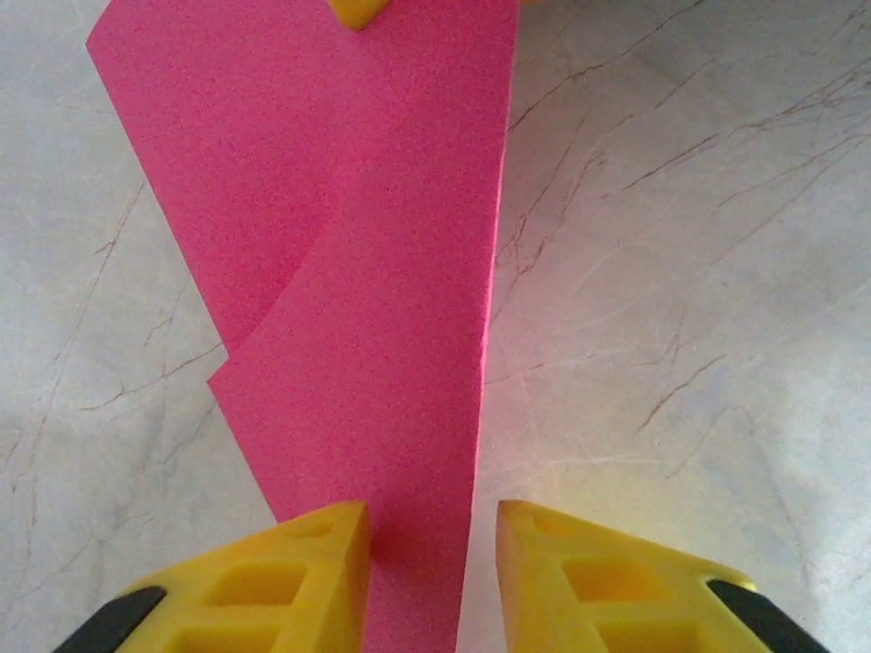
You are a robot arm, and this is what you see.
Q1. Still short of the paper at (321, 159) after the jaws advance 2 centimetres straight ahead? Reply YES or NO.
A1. YES

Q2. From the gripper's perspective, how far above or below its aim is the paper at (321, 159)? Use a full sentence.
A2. Relative to where the jaws point in the wrist view, the paper at (321, 159) is 5.5 centimetres up.

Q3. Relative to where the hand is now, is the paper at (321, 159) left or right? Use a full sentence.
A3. The side of the gripper that the paper at (321, 159) is on is the left.

